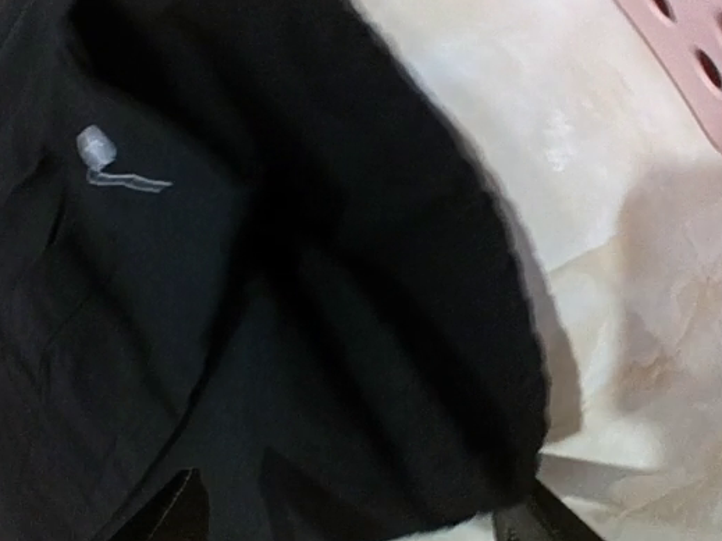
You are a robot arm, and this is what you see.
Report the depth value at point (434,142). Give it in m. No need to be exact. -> Point (434,142) sits about 0.10 metres away.
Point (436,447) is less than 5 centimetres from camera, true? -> no
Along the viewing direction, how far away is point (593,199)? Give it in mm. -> That's 90 millimetres.
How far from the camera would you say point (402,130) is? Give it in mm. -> Maybe 97 millimetres.
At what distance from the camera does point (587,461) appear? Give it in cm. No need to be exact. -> Close to 9 centimetres.
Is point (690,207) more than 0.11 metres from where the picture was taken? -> no
